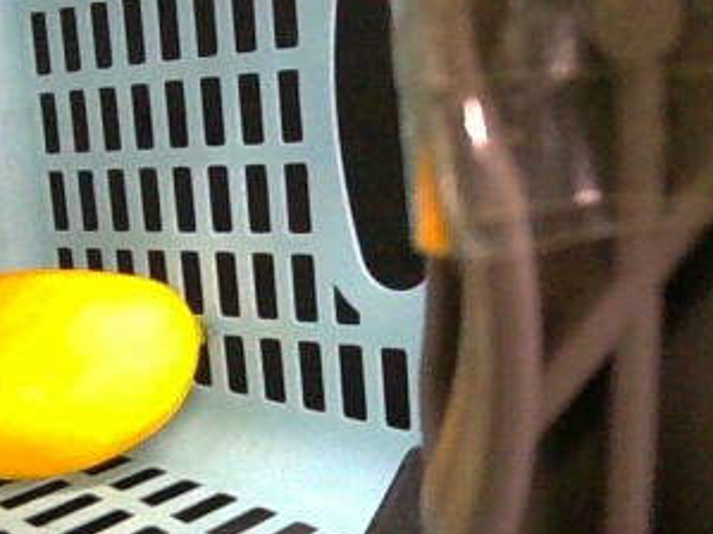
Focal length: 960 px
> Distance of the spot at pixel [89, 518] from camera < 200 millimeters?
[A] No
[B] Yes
[A]
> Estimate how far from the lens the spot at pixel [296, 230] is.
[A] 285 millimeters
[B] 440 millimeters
[A]
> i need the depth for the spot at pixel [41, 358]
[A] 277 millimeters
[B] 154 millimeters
[A]
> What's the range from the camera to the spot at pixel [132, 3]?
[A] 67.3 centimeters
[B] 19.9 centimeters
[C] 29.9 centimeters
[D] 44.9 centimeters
[C]
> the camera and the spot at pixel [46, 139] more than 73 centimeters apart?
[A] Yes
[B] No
[B]
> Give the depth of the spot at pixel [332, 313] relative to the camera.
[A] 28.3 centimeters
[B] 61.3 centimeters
[A]
